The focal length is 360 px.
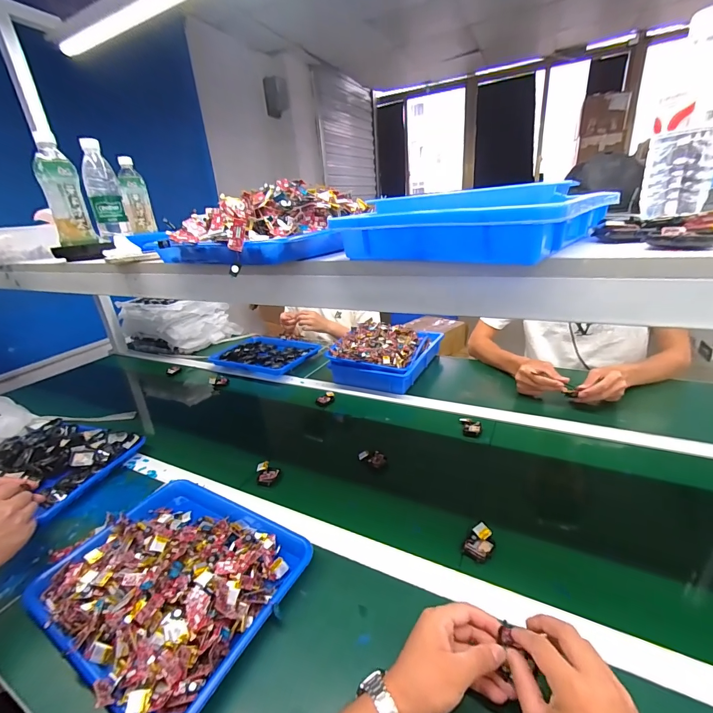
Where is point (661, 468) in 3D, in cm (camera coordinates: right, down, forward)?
(61.5, 22.6, 72.0)

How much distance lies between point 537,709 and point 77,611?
50.7 cm

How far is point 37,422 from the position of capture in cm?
92.9

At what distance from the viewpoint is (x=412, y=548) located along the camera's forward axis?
0.735m

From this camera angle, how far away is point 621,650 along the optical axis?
448mm

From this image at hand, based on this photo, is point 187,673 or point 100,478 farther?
point 100,478

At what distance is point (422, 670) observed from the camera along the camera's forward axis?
33.3 cm

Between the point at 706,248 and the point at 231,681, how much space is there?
0.598 m

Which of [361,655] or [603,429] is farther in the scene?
[603,429]

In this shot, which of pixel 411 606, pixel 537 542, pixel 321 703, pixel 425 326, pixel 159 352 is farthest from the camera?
pixel 425 326

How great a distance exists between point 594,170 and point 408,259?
0.649 meters

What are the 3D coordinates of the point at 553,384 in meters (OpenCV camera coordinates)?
(0.449, 0.063, 0.812)

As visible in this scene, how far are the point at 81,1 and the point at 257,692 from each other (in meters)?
1.984

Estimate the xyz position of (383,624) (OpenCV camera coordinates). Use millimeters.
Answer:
(33, 323, 430)

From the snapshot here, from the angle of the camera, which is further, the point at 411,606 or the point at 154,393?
the point at 154,393

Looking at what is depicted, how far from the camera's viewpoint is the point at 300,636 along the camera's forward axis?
1.381 ft

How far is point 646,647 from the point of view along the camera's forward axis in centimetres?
45.7

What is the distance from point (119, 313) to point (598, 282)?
148.4cm

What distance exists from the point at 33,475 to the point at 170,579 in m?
0.490

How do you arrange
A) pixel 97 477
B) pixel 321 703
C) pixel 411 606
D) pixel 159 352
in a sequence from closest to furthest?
pixel 321 703 < pixel 411 606 < pixel 97 477 < pixel 159 352

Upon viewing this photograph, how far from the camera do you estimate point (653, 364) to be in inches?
34.22

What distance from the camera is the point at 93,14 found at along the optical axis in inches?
45.23

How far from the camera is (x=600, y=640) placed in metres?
0.462
